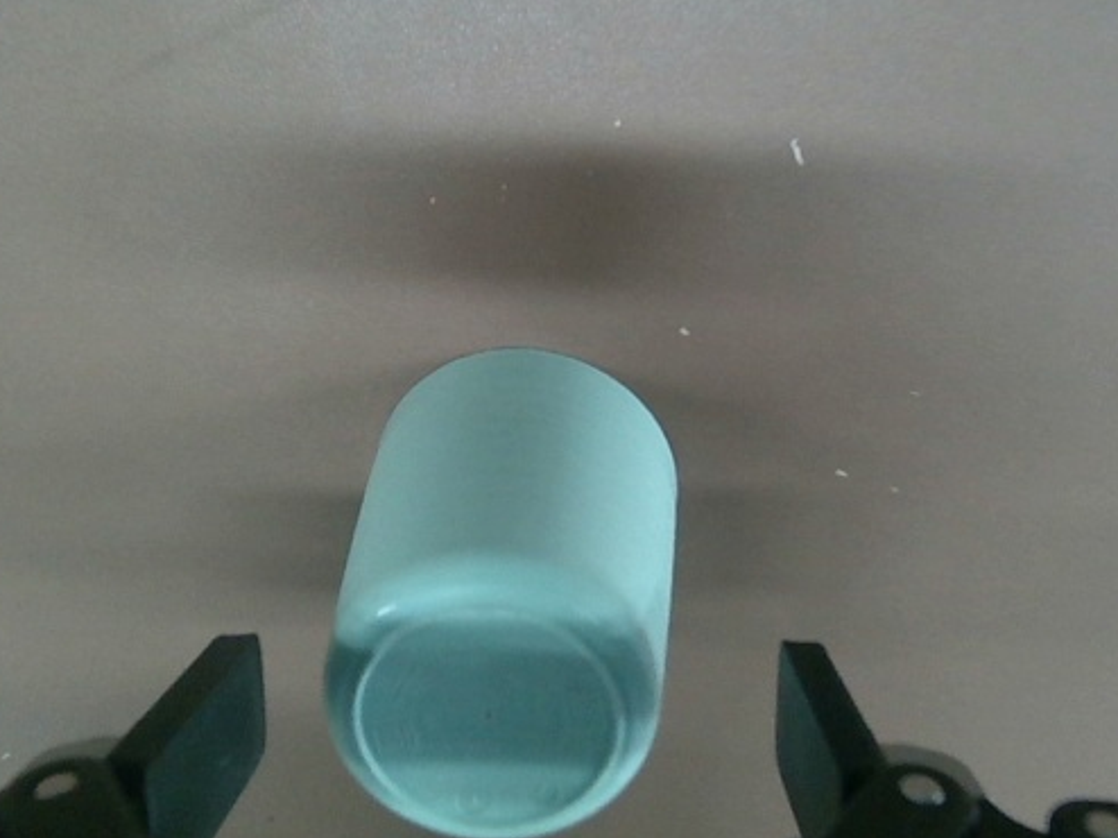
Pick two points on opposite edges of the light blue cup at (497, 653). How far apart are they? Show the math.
Actual size: about 10.1 cm
Opposite edges: (472, 836), (541, 352)
Apparent size = sqrt((541 - 472)^2 + (836 - 352)^2) = 489 px
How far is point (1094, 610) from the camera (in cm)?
22.8
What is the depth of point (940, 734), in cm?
24.0
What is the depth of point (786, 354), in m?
0.208
